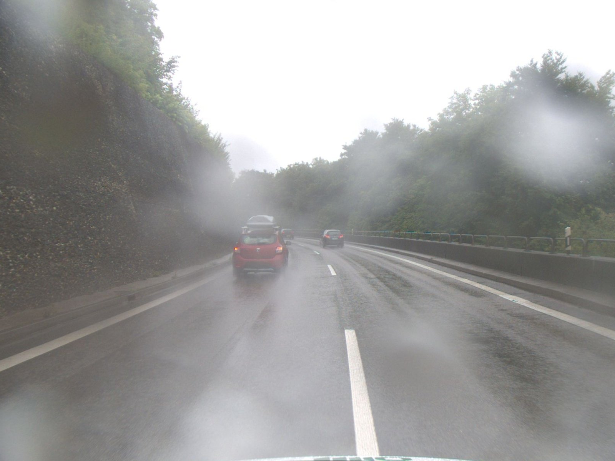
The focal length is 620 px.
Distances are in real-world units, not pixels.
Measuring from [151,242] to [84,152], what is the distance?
4.38 metres

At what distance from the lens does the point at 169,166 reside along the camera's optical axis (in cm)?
2494

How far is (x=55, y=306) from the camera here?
1034cm

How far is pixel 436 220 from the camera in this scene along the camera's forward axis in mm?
49391

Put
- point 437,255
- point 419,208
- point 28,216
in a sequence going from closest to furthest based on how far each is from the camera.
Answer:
point 28,216
point 437,255
point 419,208

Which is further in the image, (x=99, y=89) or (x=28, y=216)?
(x=99, y=89)

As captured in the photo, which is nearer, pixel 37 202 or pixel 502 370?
pixel 502 370

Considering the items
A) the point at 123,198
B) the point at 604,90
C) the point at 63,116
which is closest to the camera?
the point at 63,116

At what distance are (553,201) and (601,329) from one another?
82.2ft

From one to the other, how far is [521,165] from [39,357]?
30325mm

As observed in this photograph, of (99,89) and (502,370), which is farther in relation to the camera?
(99,89)

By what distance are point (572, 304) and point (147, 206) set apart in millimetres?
13104

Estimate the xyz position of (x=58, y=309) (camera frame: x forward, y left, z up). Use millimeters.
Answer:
(10461, 4127, -1240)

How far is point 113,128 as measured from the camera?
18.9 m

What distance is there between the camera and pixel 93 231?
1470 cm

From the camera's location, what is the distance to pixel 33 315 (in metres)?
10.5

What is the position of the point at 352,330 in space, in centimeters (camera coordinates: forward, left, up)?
(954, -69, -147)

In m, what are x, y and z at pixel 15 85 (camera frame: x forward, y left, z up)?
(12.95, 5.98, 2.84)

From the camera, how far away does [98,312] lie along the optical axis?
11998 millimetres

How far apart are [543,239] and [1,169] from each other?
26946 millimetres

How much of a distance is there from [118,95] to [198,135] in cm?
1599

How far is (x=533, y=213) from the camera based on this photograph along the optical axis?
36.6 m

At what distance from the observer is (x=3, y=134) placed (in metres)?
11.7
